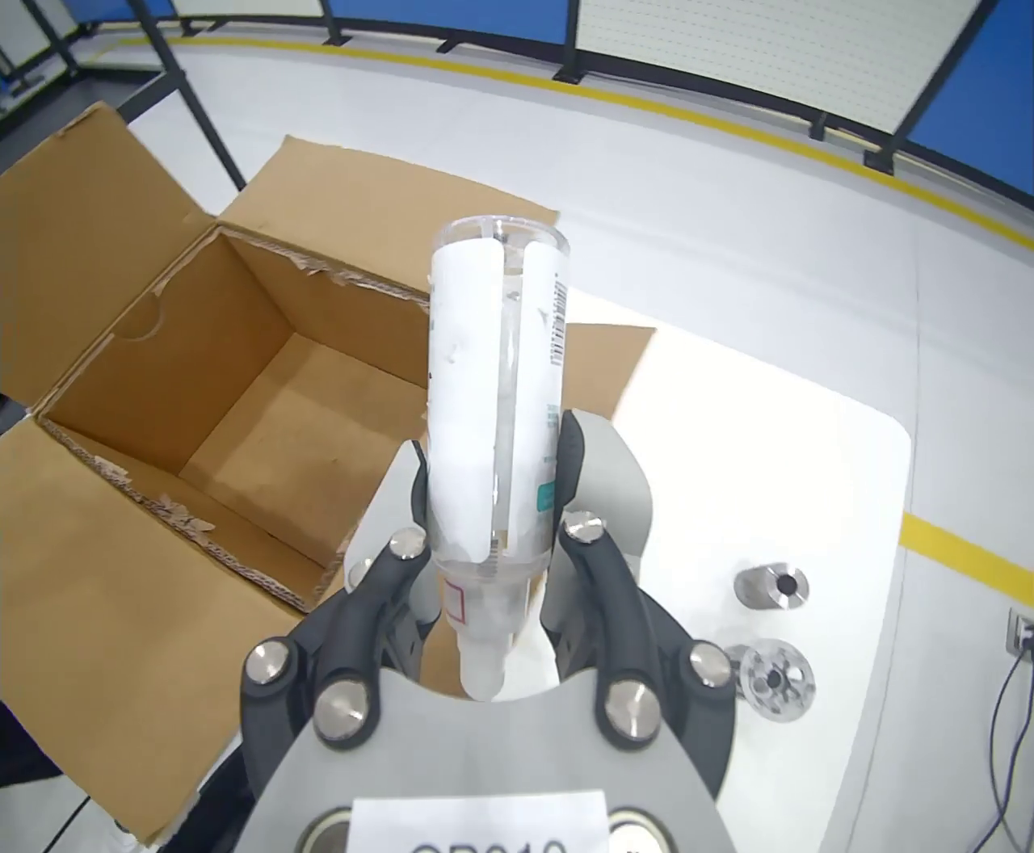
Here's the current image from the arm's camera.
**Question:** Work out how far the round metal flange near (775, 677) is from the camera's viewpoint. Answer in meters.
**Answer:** 0.285 m

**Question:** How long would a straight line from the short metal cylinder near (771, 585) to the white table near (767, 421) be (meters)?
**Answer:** 0.190 m

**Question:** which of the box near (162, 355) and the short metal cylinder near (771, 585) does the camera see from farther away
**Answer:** The box

